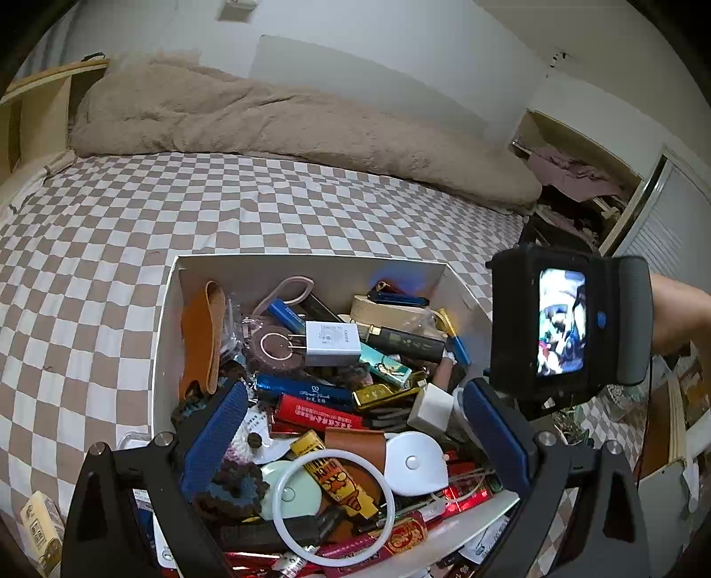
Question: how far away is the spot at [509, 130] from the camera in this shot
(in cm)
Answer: Approximately 114.1cm

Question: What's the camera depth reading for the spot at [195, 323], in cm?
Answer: Approximately 20.6cm

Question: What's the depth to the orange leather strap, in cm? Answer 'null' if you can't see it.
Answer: Approximately 19.7cm

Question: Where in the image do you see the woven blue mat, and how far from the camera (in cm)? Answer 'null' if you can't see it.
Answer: null

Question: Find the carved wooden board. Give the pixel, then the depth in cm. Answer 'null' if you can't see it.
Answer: null

